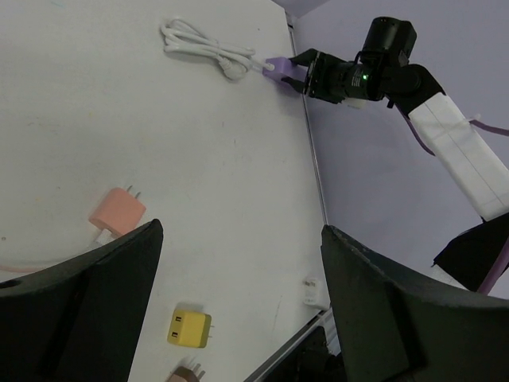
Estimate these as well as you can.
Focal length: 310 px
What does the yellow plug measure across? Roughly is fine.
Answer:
5 cm.
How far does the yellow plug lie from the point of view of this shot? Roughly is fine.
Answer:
38 cm.
